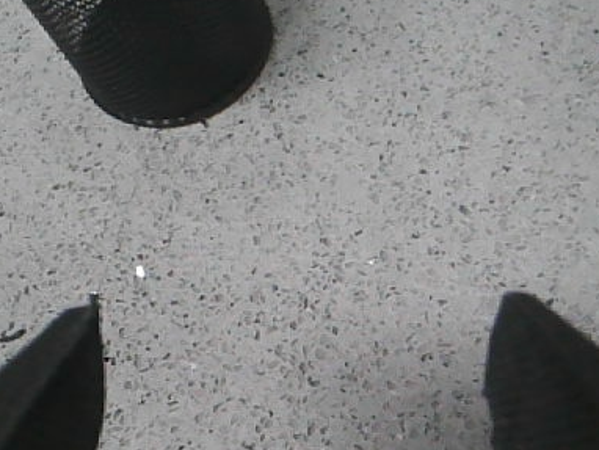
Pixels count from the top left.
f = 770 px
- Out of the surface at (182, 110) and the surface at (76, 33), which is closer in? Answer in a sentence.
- Of the surface at (182, 110) and the surface at (76, 33), the shallower in depth is the surface at (76, 33).
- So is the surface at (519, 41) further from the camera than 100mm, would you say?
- yes
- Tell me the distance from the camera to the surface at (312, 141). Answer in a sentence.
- The camera is separated from the surface at (312, 141) by 286mm.
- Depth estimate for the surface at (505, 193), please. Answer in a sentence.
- By my estimate, the surface at (505, 193) is 266mm from the camera.
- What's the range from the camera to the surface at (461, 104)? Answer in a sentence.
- By my estimate, the surface at (461, 104) is 282mm from the camera.
